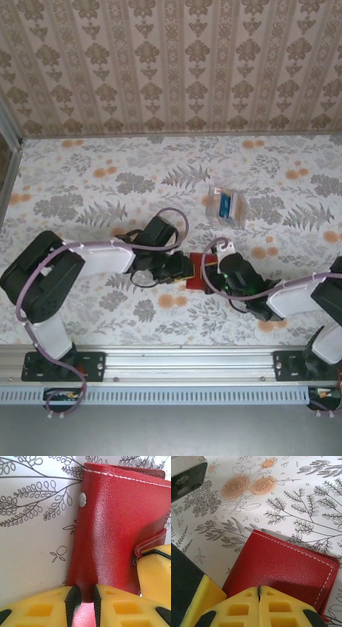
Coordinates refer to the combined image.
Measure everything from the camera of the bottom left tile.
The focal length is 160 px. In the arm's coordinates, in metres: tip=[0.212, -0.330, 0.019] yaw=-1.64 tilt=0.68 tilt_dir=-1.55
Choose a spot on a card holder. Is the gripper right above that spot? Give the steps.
Card holder: at (119, 524)
Spot straight below the gripper: (82, 590)
Gap right in the picture ≈ 0.020 m
Gap up in the picture ≈ 0.039 m
Picture right, in the arm's axes = (cos(yaw), sin(yaw)) = (cos(-1.64), sin(-1.64)) = (-0.069, -0.998)
Picture up, in the arm's axes = (-sin(yaw), cos(yaw)) = (0.998, -0.069)
Move = gap right * picture right + gap up * picture up = 0.020 * (-0.069, -0.998) + 0.039 * (0.998, -0.069) = (0.038, -0.023) m
Goal = tip + move = (0.212, -0.330) + (0.038, -0.023) = (0.250, -0.353) m
Length of the move = sqrt(0.038^2 + (-0.023)^2) = 0.044 m
Lined up (within 0.02 m)? 0.044 >= 0.02, so no
